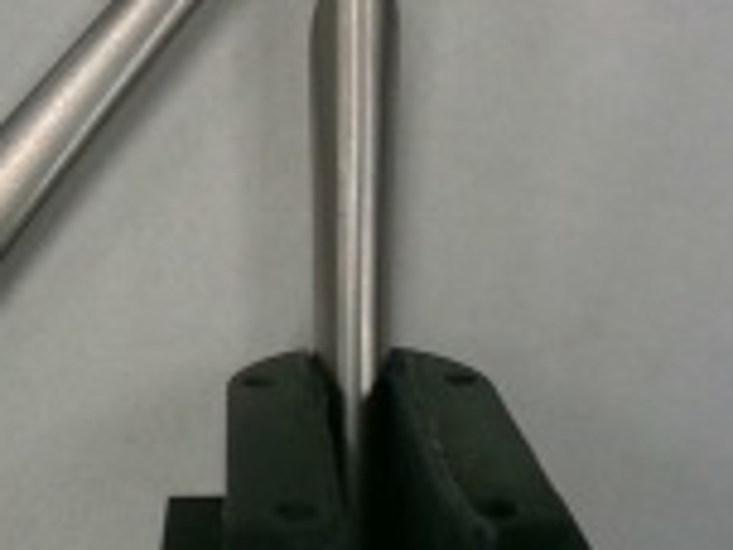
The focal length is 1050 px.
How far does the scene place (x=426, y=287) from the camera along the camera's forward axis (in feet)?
0.360

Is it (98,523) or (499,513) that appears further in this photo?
(98,523)

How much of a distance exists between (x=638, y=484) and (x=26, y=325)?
0.068m

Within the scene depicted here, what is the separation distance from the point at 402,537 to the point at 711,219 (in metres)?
0.055

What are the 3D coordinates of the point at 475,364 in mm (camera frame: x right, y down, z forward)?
(11, 10, 113)

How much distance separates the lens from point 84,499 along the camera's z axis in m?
0.107

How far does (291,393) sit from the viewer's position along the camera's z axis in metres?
0.091

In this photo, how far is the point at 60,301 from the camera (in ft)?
0.356

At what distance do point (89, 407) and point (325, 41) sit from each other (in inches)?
1.80

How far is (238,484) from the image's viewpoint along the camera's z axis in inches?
3.06

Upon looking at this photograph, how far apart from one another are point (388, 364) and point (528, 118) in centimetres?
3.4

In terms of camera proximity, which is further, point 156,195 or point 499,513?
point 156,195

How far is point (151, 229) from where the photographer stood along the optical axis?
0.111 meters

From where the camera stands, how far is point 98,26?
0.112 metres

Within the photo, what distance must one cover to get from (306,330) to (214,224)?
16 millimetres

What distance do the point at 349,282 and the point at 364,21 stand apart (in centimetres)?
2.8

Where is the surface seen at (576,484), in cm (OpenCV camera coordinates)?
(2.2, 2.3, 11.4)

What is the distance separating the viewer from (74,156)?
0.110 meters

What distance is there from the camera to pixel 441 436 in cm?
8.4

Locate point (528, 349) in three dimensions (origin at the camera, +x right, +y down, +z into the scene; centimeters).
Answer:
(1.7, 0.8, 11.4)
